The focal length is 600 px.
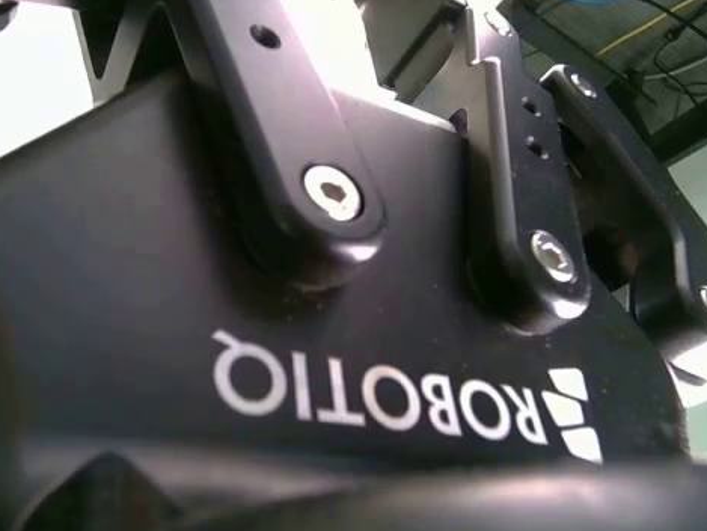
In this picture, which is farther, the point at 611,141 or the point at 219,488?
the point at 611,141

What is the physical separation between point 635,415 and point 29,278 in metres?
0.088

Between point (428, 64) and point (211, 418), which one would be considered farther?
point (428, 64)

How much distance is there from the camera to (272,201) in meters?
0.072

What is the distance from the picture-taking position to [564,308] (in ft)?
0.293

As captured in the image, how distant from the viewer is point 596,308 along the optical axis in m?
0.106

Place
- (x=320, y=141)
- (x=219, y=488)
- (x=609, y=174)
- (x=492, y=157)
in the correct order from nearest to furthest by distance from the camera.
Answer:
(x=219, y=488) < (x=320, y=141) < (x=492, y=157) < (x=609, y=174)

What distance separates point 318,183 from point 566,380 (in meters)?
0.048

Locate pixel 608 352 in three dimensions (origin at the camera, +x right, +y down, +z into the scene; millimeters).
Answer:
(41, 14, 101)

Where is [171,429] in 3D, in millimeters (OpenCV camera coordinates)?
(-18, 16, 59)

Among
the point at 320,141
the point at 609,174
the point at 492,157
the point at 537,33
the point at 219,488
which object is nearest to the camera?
the point at 219,488

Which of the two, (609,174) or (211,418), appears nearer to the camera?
(211,418)

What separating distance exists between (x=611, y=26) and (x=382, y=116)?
60.36 inches

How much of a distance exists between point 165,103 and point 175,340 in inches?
1.43

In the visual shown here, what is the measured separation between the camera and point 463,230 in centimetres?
9.8

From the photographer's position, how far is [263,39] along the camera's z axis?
0.091 metres

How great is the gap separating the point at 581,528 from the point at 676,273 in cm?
7.0

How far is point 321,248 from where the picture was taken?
0.233ft

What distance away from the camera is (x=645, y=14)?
1399 millimetres

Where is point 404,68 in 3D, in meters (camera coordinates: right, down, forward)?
(0.013, -0.050, 0.153)

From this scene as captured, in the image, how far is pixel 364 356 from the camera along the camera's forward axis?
0.075 meters

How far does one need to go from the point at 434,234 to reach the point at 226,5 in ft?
0.153

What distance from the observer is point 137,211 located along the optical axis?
70 millimetres
